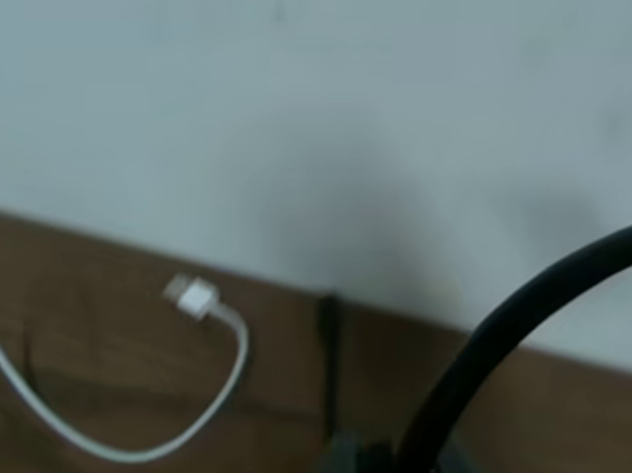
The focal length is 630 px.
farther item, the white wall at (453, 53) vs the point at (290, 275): point at (290, 275)
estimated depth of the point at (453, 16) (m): 0.201
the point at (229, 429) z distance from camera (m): 0.274
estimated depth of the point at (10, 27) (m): 0.264
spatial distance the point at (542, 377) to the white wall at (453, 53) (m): 0.170
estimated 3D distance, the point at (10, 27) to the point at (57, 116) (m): 0.040
